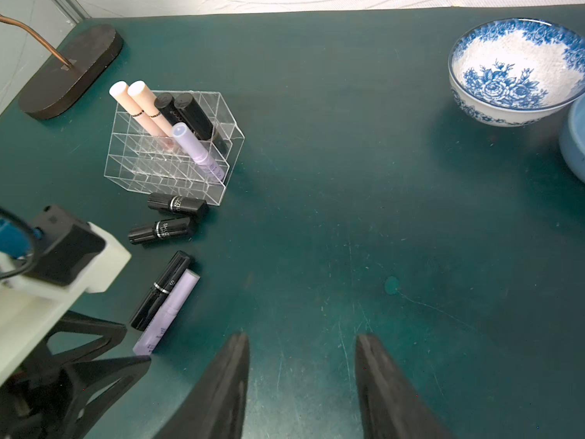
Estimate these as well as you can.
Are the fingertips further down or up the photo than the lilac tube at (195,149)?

Down.

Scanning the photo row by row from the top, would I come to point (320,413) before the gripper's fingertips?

No.

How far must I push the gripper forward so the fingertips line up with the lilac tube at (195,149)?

Approx. 20.5 centimeters.

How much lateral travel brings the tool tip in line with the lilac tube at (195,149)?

Left by 10.7 centimeters.

